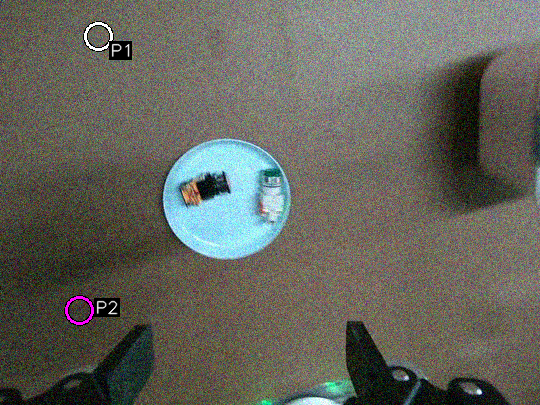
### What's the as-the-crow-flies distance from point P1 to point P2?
Approximately 405 millimetres

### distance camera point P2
Approximately 517 millimetres

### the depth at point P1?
Approximately 403 millimetres

